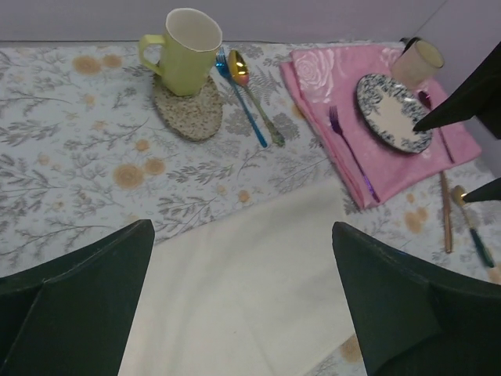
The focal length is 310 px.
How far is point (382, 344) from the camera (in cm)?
9.5
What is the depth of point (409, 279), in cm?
8.0
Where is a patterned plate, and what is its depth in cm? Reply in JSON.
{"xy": [394, 113], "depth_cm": 71.4}
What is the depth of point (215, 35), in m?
0.45
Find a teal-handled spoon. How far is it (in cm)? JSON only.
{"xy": [473, 233], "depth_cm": 65.9}
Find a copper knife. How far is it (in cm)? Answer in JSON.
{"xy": [446, 215], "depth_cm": 65.0}
